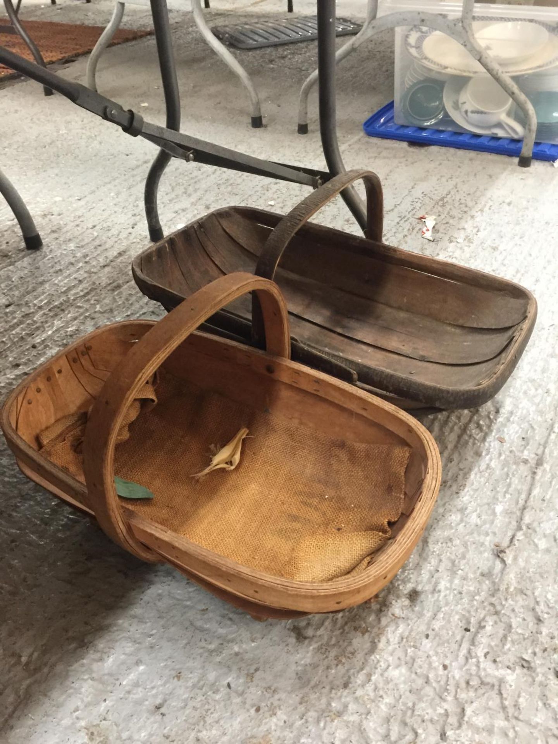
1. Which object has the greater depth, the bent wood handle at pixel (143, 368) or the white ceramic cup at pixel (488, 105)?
The white ceramic cup.
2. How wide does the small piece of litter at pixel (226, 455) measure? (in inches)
I'd estimate 0.9 in.
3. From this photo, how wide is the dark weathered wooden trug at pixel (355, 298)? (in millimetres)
Probably around 234 mm.
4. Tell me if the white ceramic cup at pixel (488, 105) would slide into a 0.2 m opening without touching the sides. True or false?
True.
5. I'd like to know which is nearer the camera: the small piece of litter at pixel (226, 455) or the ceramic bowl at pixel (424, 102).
Pretty sure it's the small piece of litter.
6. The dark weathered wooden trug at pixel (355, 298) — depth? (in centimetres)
Roughly 113.7 cm from the viewpoint.
